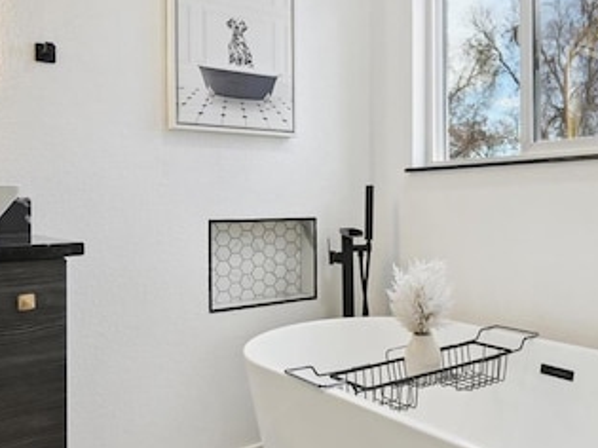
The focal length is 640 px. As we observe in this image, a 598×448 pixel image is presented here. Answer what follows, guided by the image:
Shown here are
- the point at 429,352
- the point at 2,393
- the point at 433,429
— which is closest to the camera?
the point at 433,429

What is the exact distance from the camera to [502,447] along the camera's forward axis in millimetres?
2035

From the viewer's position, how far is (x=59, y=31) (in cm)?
227

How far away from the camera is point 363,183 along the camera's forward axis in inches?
120

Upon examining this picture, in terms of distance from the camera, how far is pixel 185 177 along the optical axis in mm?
2538

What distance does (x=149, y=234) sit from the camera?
246 centimetres

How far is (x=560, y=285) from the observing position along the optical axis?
7.16ft

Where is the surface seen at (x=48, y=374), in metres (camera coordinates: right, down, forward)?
(-0.62, 0.38, 1.76)

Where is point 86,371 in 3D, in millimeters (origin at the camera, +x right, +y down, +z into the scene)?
(-712, 501, 2349)

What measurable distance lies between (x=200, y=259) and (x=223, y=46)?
84 centimetres

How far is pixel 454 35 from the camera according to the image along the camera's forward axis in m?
2.80

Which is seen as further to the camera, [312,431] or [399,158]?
[399,158]

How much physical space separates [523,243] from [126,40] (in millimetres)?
1628

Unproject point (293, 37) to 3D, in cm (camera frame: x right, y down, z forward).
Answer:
(-2, -81, 276)

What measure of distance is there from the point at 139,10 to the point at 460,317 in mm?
1715

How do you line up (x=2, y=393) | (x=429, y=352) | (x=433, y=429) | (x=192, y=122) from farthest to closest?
(x=192, y=122), (x=429, y=352), (x=2, y=393), (x=433, y=429)

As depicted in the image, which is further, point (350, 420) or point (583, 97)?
point (583, 97)

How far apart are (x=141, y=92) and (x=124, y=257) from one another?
0.60 m

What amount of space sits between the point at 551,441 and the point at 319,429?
0.78m

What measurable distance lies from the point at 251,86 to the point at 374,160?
28.8 inches

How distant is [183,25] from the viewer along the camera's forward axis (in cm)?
247

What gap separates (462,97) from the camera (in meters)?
2.77

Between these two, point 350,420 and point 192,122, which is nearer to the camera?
point 350,420
